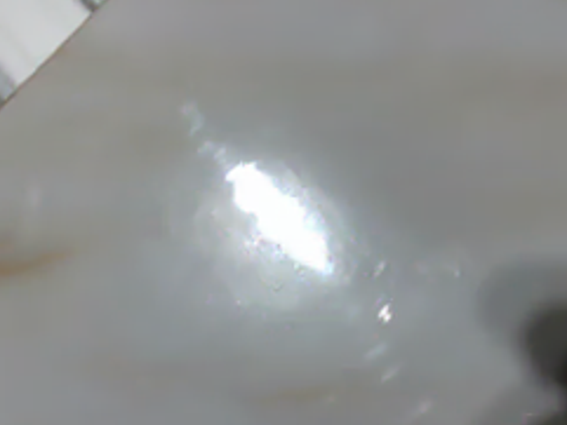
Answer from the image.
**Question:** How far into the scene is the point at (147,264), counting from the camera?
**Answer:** 0.349 m

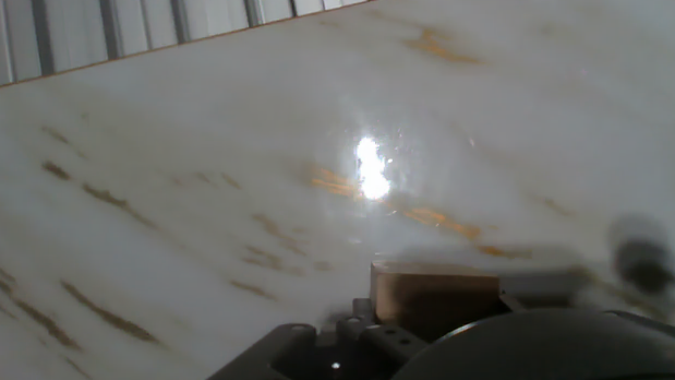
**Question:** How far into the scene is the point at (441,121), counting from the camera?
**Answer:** 0.272 m

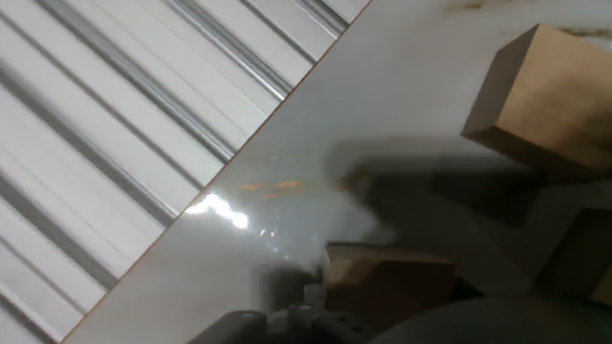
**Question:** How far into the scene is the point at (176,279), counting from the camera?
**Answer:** 0.259 m

